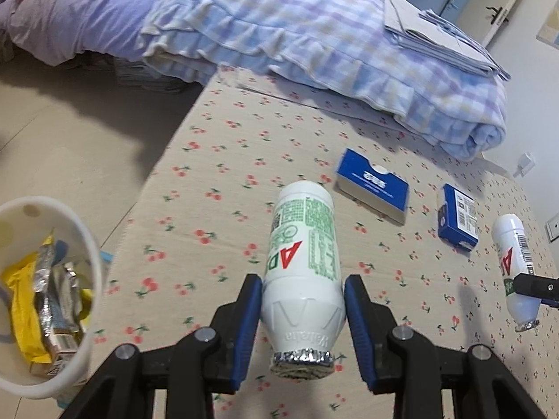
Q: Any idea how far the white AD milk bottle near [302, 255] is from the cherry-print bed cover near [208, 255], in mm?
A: Close to 117 millimeters.
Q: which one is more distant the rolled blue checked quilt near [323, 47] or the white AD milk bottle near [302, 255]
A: The rolled blue checked quilt is further away.
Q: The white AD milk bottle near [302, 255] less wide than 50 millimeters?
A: Yes.
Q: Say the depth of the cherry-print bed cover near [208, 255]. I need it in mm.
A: I'd say 206 millimeters.
